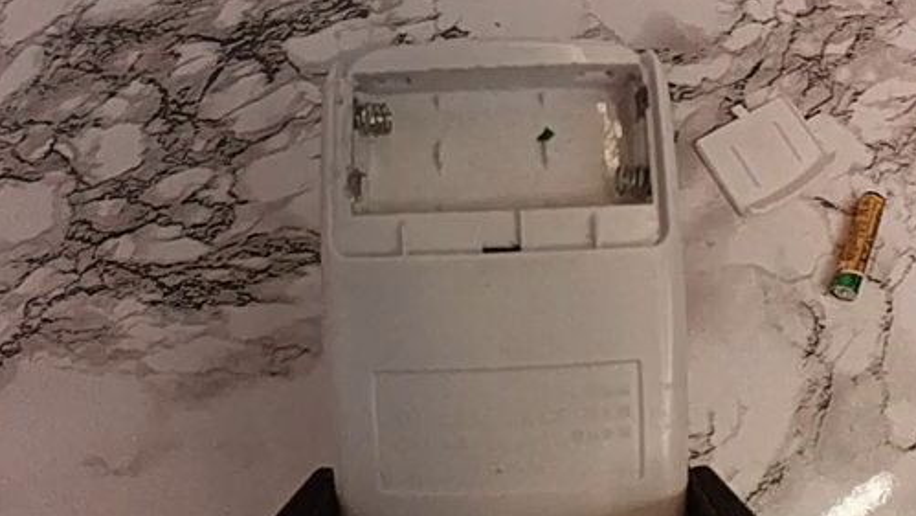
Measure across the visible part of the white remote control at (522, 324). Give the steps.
Physical span ≈ 5.3 cm
Edges: (325, 324), (685, 324)
Span in pixels = 685 - 325 = 360 px
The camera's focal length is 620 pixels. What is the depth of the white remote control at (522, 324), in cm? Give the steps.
Distance from the camera = focal length · physical span / span in pixels = 620 · 5.3 / 360 = 9.1 cm
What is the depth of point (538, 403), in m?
0.083
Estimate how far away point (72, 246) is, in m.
0.175
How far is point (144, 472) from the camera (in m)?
0.150
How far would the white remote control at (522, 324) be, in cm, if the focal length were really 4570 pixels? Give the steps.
Distance from the camera = focal length · physical span / span in pixels = 4570 · 5.3 / 360 = 67.3 cm
